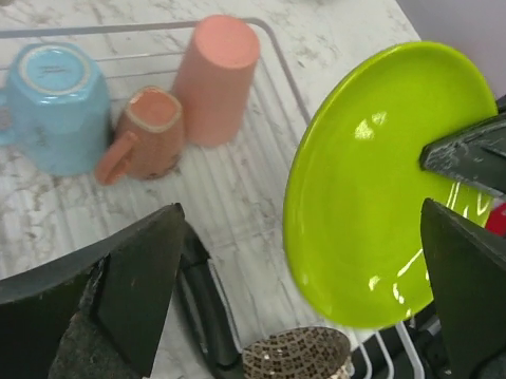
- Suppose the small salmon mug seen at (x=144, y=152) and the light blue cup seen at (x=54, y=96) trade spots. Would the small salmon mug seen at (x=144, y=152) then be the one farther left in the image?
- yes
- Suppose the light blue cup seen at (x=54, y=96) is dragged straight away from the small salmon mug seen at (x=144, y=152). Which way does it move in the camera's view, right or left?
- left
